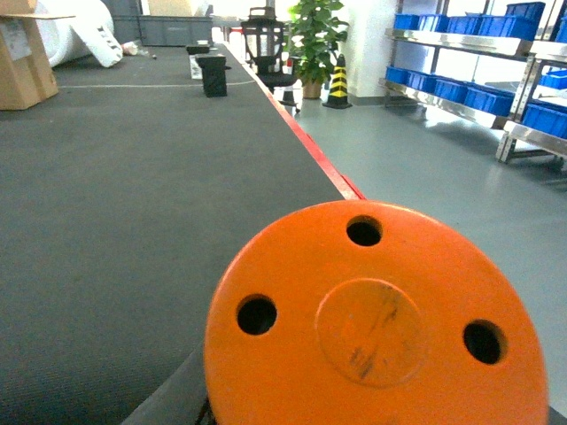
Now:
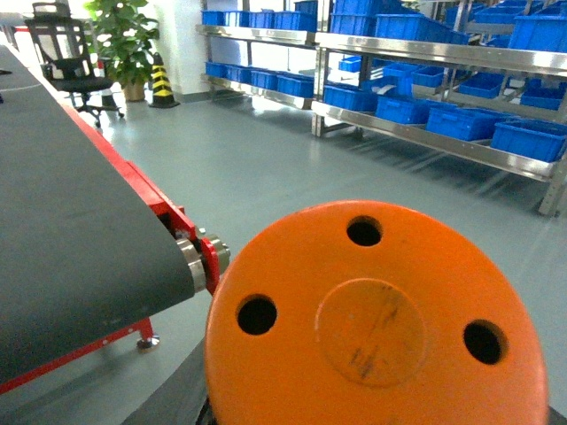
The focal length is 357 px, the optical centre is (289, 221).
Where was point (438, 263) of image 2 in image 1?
moved
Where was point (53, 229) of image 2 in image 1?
hidden
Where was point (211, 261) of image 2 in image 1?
hidden
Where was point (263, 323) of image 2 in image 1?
on the gripper
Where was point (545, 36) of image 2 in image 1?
out of view
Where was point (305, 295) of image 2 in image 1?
moved
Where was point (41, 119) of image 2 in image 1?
[257, 116]
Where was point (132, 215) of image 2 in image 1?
hidden
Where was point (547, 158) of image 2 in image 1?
out of view
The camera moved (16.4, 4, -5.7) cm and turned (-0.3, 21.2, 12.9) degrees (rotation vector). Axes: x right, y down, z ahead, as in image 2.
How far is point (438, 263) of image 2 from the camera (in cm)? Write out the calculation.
In image 1: it moved, so can't triangulate
Estimated depth ≈ 7.8 cm
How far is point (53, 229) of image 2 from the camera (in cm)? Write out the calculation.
In image 1: hidden, so can't triangulate
Estimated depth ≈ 52.5 cm
